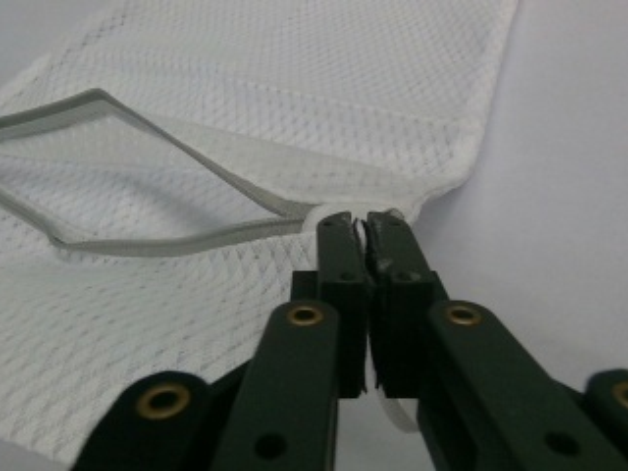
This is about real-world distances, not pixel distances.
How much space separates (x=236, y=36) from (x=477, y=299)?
0.789ft

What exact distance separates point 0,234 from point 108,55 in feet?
0.491

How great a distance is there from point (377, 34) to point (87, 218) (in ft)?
0.674

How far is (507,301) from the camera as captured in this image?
0.500 ft

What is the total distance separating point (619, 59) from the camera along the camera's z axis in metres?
0.232

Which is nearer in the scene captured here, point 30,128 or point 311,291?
point 311,291

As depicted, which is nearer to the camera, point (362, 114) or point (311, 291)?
point (311, 291)

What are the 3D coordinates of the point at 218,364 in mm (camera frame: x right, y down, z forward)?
(-31, 43, 143)

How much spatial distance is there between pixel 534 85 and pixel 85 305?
24.4 cm

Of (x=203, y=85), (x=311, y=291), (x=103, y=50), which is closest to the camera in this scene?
(x=311, y=291)

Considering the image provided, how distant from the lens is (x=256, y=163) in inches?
8.23

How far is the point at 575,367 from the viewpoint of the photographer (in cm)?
13.5

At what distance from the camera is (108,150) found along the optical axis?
228 mm

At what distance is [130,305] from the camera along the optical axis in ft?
0.564

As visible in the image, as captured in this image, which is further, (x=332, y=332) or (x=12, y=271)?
(x=12, y=271)

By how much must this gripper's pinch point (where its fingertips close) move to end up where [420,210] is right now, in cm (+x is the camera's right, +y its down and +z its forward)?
(3.2, -1.7, 7.0)

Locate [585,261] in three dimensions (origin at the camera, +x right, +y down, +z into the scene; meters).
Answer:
(0.104, 0.010, 0.158)

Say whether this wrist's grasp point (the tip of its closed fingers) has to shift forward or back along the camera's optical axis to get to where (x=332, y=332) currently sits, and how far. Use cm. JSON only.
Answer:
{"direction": "back", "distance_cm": 4.3}

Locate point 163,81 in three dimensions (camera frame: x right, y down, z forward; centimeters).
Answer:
(-9.2, -9.5, 26.6)

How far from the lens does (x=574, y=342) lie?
14.0 cm

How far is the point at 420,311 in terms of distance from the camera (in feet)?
0.260

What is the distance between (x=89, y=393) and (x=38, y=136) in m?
0.164

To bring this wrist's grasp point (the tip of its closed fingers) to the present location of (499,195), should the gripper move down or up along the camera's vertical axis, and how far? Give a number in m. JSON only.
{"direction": "up", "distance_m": 0.024}

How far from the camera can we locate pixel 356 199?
18.6 centimetres

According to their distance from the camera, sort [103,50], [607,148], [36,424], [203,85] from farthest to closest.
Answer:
[103,50]
[203,85]
[607,148]
[36,424]

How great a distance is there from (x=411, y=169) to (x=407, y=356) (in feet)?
0.431

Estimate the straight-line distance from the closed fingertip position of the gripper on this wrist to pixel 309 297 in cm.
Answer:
2.6
